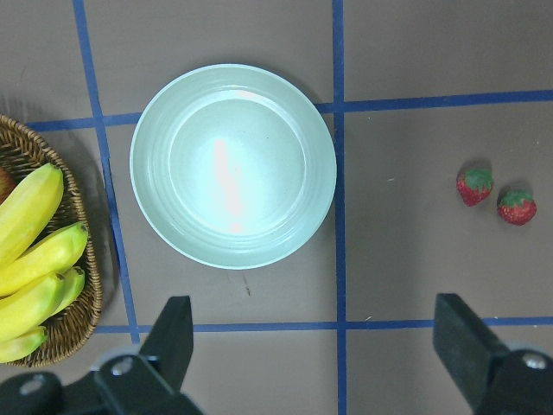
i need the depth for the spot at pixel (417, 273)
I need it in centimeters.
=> Maybe 42.7 cm.
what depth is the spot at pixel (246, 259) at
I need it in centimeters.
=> It's about 40.9 cm away.
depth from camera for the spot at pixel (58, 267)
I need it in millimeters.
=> 375 mm.
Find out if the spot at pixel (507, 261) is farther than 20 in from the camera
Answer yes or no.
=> no
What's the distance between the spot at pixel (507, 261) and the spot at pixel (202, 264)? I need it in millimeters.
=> They're about 321 mm apart.
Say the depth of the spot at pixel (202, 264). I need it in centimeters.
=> It's roughly 43.6 cm from the lens.
